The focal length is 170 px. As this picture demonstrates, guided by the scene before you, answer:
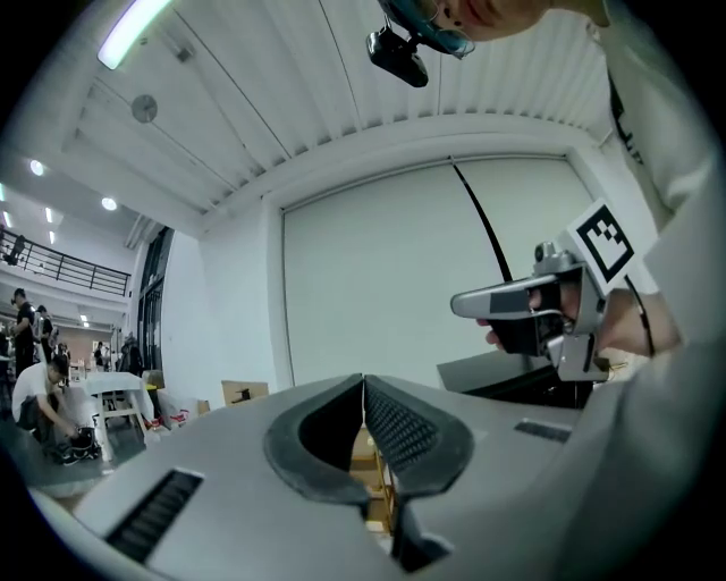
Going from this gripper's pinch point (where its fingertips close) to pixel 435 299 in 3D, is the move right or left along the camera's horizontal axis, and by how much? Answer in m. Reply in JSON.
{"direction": "right", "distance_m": 0.501}

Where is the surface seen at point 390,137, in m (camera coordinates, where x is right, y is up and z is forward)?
(0.247, 1.388, 1.246)

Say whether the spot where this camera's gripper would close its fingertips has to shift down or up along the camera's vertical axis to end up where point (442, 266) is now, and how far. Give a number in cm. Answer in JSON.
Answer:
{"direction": "up", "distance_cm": 23.4}

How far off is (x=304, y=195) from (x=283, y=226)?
0.386 metres

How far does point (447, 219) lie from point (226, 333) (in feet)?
7.081

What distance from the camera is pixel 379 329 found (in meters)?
1.203

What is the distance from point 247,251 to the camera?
1.407 m

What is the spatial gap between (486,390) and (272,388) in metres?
1.314

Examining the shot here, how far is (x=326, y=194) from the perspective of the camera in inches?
61.40

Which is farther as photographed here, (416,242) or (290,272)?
(290,272)

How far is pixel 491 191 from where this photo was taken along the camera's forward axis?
3.988 feet

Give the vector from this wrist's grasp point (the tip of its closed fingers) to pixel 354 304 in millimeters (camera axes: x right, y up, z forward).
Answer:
(-77, -55, 1172)

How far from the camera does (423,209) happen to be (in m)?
1.328

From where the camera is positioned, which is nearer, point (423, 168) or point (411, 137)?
point (411, 137)

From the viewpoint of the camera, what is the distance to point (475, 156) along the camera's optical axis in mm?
1281

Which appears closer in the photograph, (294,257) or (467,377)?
(467,377)

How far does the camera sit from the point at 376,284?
1280mm

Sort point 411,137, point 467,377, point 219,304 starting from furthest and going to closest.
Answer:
point 219,304
point 411,137
point 467,377

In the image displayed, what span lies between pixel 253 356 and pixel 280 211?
144.7 centimetres

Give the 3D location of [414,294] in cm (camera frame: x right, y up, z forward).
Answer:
(36.7, -3.0, 120.5)

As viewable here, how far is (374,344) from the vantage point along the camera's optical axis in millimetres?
1189

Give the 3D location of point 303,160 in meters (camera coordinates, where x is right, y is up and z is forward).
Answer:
(-0.583, 1.261, 1.381)

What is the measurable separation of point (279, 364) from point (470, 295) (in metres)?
1.376

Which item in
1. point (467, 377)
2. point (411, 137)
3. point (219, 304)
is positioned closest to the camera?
point (467, 377)

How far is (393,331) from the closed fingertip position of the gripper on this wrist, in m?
1.116

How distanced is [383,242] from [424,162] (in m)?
0.951

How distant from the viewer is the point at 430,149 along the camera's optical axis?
49.47 inches
